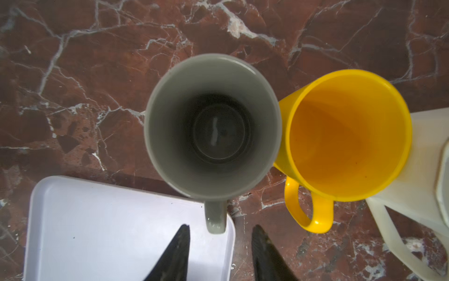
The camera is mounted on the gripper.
the grey mug located at (213, 126) or the yellow cup located at (347, 136) nearest fingertips	The grey mug.
